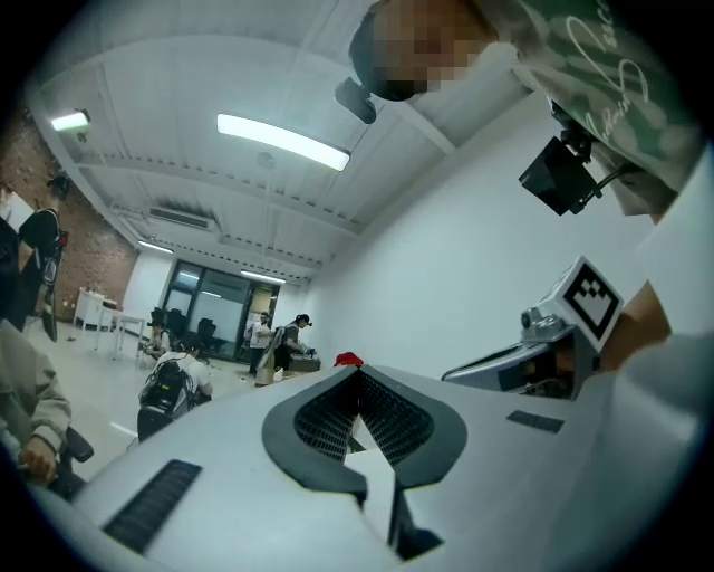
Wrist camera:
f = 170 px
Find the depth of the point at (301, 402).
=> 6.4 cm
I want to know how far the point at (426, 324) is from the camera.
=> 109.8 cm
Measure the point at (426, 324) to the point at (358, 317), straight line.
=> 86.7 cm
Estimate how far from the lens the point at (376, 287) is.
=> 168.2 cm
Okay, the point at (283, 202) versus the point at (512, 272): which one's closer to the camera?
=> the point at (512, 272)
